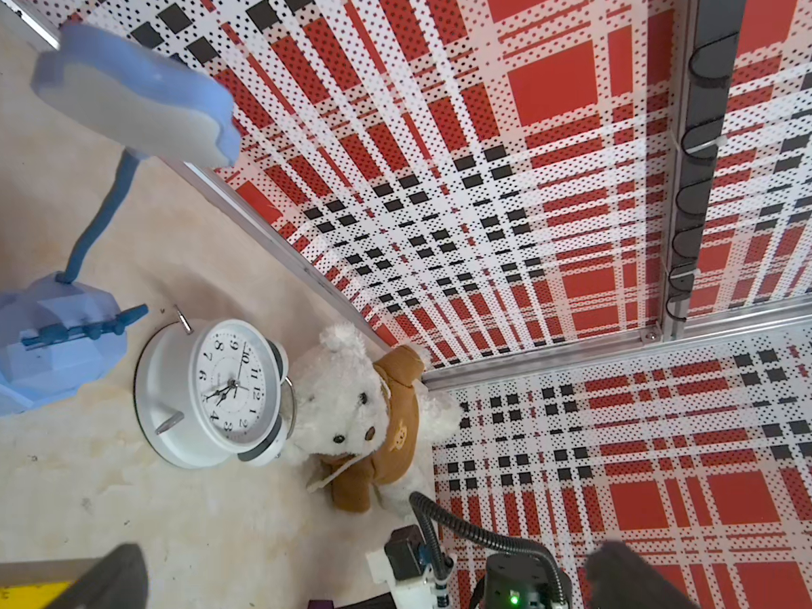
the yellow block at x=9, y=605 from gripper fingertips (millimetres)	248
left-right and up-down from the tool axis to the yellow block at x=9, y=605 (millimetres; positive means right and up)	[-183, -145]
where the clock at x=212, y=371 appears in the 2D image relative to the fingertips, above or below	above
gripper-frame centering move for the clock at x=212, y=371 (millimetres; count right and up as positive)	[-118, -113]
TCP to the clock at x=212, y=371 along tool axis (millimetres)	235
